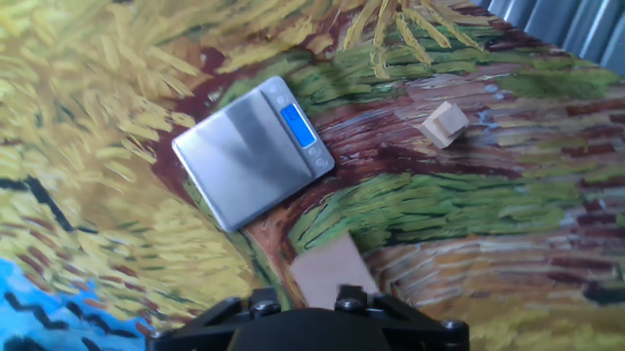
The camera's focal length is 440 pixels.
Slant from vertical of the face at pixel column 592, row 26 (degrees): 88
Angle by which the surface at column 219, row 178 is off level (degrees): 0
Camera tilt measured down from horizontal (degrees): 86
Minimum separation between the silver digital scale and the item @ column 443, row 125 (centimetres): 9
